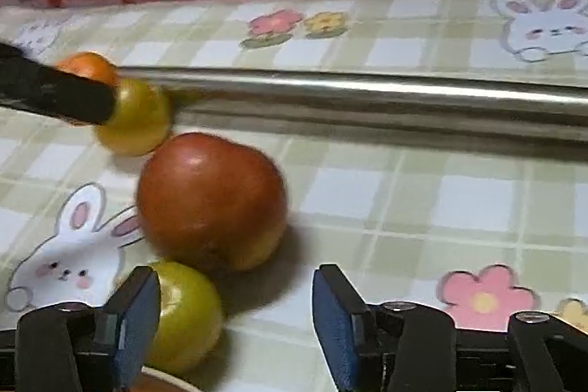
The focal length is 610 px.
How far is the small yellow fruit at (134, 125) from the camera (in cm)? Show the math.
True size ≈ 4.5 cm
Endpoints: (119, 155), (154, 87)
Apparent size = √((154 - 119)² + (155 - 87)²) = 76 px
Distance from the camera = focal length · true size / apparent size = 610 · 4.5 / 76 = 36.1 cm
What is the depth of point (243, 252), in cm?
25.0
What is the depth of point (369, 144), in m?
0.316
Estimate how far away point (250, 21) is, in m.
0.468
